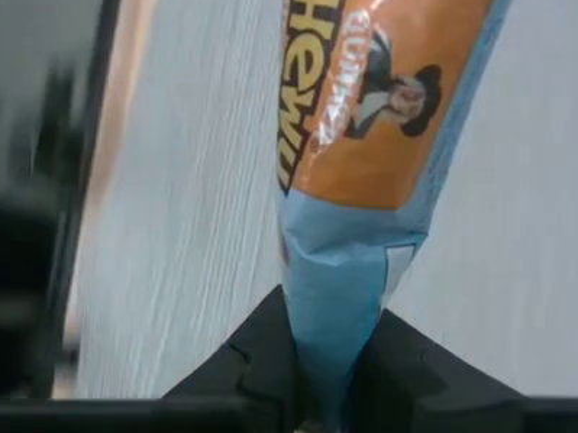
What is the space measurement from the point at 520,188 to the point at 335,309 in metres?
0.216

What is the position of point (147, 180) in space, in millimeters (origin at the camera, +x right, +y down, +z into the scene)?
(-101, -26, 328)

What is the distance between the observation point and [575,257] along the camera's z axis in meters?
0.235

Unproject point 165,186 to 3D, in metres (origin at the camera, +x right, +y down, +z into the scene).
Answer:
(-0.085, -0.021, 0.321)

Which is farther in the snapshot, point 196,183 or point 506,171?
point 196,183

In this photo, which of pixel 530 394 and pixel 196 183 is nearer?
pixel 530 394

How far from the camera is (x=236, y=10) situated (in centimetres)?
34.2

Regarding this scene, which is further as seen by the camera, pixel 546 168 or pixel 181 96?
pixel 181 96

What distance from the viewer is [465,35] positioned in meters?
0.053

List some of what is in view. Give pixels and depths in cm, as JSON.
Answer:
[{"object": "light-blue-and-orange wrapped granola bar", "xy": [381, 132], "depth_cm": 5.8}]

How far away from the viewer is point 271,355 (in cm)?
7.0

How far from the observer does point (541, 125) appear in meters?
0.255

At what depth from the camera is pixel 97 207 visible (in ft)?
1.088

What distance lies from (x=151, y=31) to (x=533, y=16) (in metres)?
0.266

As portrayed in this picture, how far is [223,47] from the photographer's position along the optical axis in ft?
1.108

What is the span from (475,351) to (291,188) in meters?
0.209

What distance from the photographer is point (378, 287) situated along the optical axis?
0.066 metres

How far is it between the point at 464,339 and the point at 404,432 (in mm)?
195
